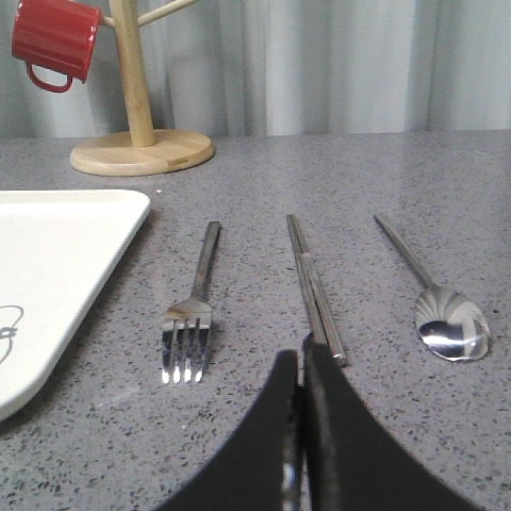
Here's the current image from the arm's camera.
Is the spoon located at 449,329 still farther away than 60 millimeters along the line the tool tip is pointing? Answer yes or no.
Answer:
Yes.
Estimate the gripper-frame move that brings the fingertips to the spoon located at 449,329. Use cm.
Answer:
You'd move 7.4 centimeters right, 6.3 centimeters down and 13.5 centimeters forward.
